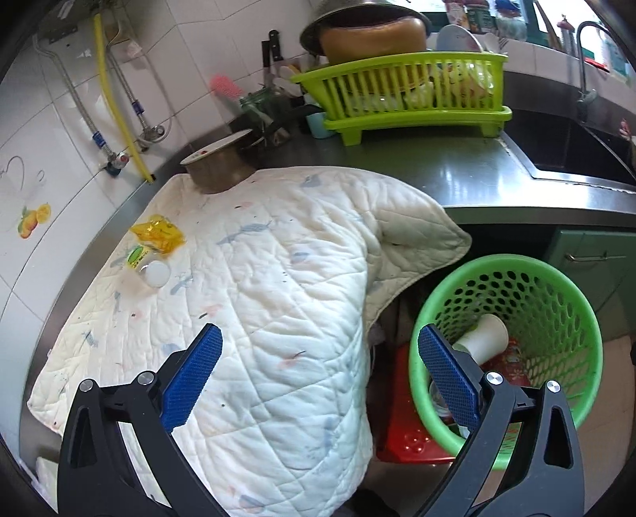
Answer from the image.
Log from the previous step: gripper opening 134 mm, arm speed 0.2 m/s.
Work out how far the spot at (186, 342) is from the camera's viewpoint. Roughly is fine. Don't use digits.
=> twenty-five centimetres
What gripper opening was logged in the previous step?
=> 134 mm
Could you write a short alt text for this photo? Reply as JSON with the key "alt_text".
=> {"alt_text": "A robot gripper with blue pads in front of a kitchen counter draped with a white quilted cloth"}
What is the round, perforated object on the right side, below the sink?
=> A green plastic basket
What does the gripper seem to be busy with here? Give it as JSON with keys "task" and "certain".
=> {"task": "tidying items on and around the kitchen counter, possibly clearing rubbish into the basket", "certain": false}
